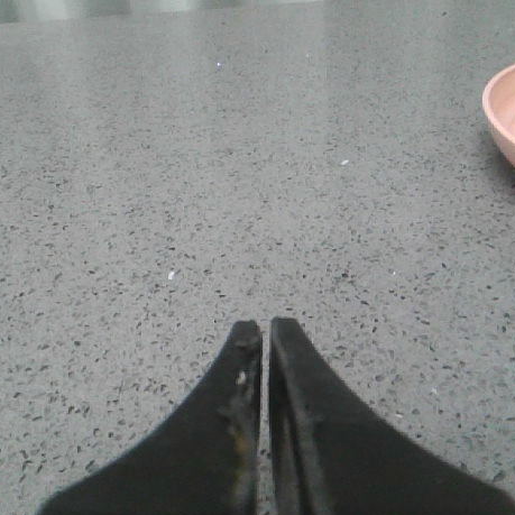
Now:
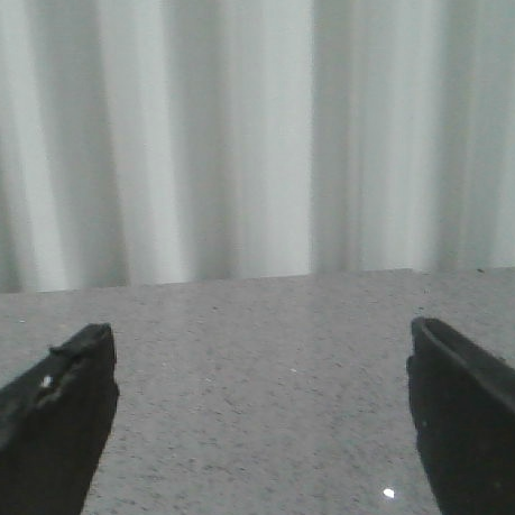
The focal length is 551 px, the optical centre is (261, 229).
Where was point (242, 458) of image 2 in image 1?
[249, 103]
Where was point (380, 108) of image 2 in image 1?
out of view
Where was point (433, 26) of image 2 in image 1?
out of view
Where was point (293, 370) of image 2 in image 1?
[303, 54]
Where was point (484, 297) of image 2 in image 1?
[512, 5]
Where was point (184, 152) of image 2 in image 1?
out of view
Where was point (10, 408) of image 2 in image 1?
on the gripper
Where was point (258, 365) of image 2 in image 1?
[267, 52]
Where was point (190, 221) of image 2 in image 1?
out of view
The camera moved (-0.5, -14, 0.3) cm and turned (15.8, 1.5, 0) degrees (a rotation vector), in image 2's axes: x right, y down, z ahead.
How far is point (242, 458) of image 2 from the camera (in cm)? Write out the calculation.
In image 1: (249, 103)
Lens distortion: small
Without the rotation = (249, 103) rotated by (-15.8, -1.5, 0) degrees = (235, 257)
Disparity in y = 257 − 458 = -201 px
Pixels from centre = 257 − 229 = 28 px
Depth = (focal length × move down − pixels from centre × move ahead) / disparity = (551 × (-14) − 28 × 0.3) / (-201) = (-7714 − 8.4) / (-201) = -7722.4 / (-201) = 38.4 cm
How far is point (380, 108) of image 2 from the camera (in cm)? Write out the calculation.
In image 1: out of view, so can't triangulate
Depth by eye ≈ 64.5 cm
